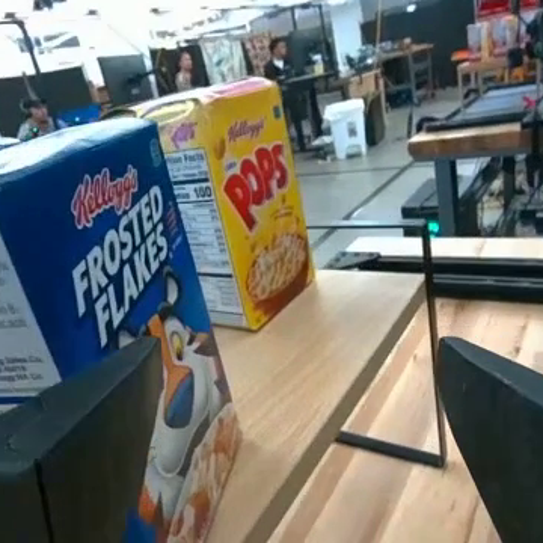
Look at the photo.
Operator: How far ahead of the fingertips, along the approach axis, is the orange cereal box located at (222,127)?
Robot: 14.9 centimetres
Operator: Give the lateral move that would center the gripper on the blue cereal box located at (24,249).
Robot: left: 5.7 centimetres
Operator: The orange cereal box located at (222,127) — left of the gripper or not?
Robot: yes
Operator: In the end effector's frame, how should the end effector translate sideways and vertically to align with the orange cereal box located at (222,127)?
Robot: left: 2.9 centimetres; up: 4.2 centimetres
